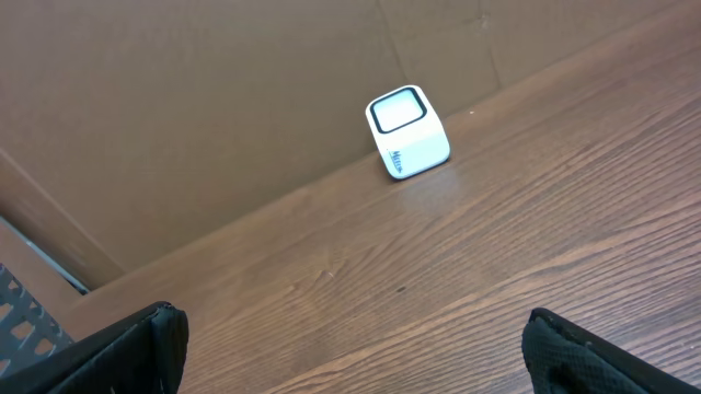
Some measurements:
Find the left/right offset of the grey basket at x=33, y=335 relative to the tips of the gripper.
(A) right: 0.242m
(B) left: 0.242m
B
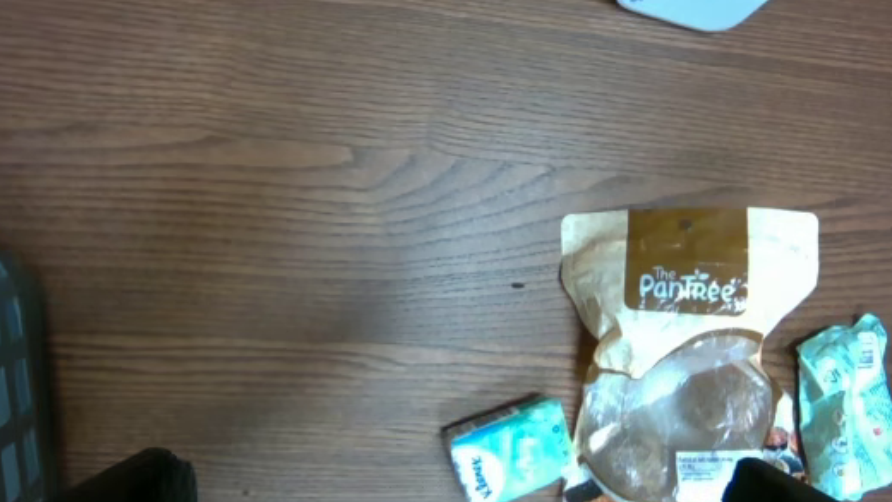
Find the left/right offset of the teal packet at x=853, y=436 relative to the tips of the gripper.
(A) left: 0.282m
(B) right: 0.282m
B
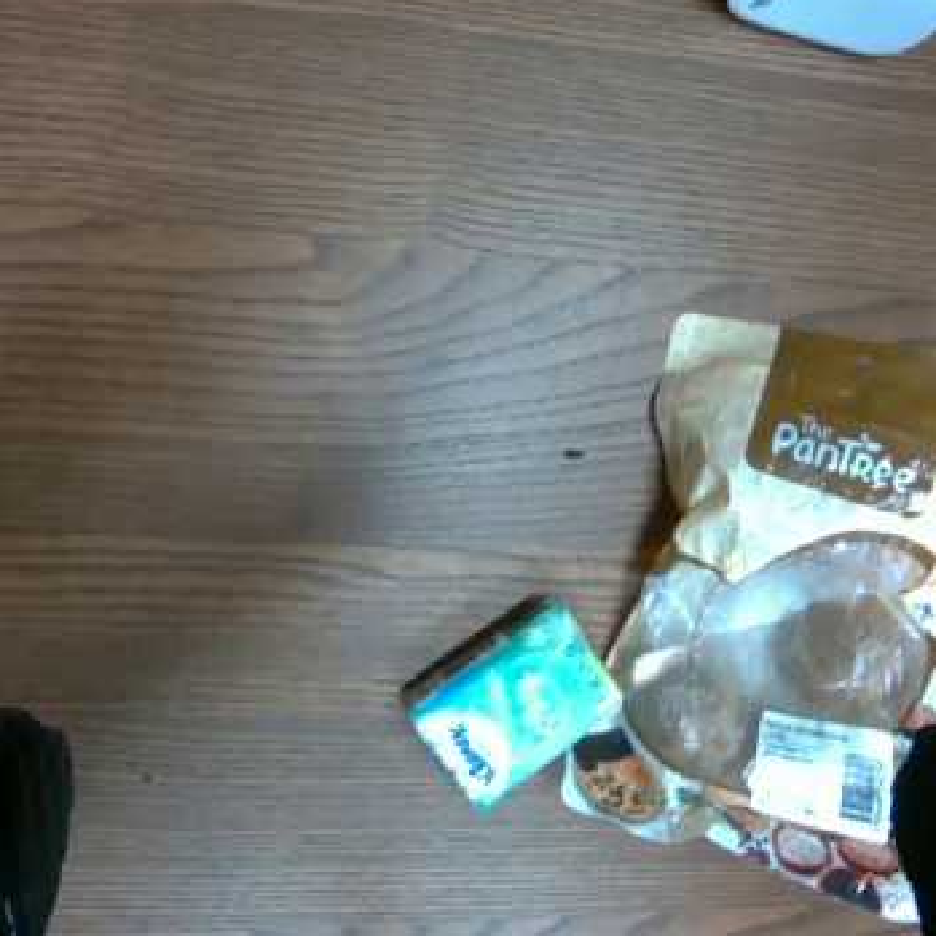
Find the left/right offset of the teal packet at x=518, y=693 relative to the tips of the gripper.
Right: 0.018m.
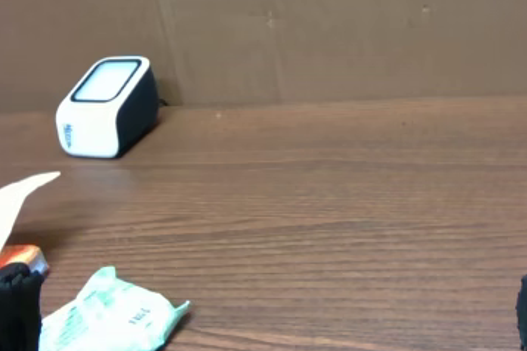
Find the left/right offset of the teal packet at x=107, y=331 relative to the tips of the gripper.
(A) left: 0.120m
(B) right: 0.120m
A
